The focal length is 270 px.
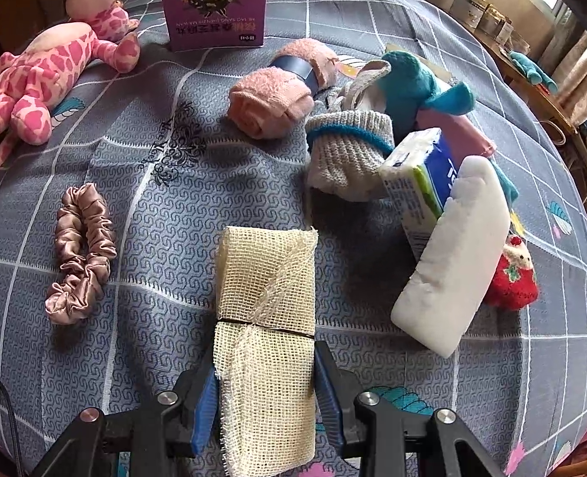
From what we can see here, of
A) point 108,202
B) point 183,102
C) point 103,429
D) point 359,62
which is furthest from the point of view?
point 359,62

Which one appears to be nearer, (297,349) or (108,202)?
(297,349)

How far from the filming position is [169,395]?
6.8 centimetres

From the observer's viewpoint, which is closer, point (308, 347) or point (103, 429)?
point (103, 429)

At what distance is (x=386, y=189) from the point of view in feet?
0.417

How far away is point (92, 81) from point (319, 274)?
308 millimetres

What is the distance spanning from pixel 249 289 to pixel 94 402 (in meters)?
0.105

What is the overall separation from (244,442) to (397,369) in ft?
0.290

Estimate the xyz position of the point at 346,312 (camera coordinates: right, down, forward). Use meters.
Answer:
(0.028, 0.037, 0.132)

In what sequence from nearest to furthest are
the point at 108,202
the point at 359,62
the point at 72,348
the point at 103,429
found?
the point at 103,429, the point at 72,348, the point at 108,202, the point at 359,62

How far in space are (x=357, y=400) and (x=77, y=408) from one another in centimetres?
14.1

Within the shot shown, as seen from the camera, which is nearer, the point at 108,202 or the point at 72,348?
the point at 72,348

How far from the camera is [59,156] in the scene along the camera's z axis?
0.147 metres

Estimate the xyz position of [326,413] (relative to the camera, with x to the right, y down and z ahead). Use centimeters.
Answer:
(1.3, 6.0, 7.8)

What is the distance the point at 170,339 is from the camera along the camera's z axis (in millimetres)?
109

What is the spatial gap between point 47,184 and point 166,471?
0.213 m

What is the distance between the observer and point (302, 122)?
189 millimetres

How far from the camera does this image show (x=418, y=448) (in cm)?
5.9

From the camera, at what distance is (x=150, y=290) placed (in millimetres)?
116

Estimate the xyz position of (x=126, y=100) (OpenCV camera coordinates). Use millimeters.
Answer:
(-140, -129, 178)

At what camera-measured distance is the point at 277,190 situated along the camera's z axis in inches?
6.15

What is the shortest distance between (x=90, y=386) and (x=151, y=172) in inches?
5.19

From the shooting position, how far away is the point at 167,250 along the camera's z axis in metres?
0.130
